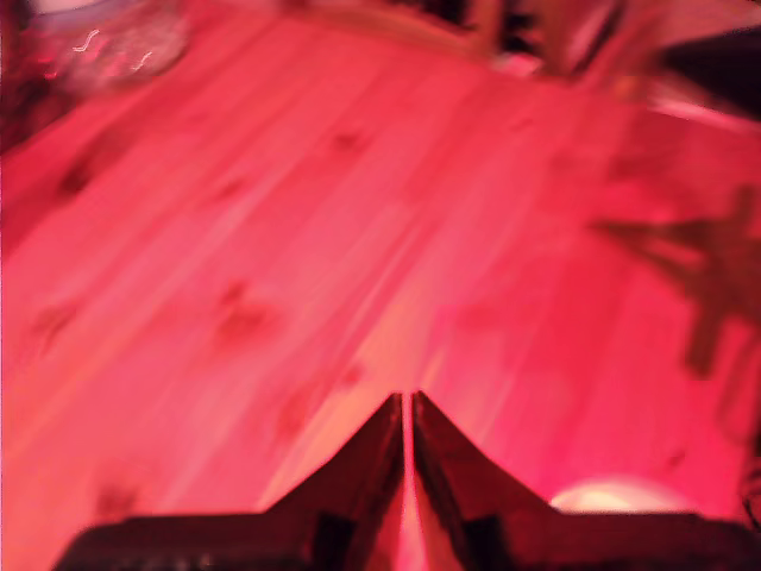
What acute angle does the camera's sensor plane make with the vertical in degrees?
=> around 54 deg
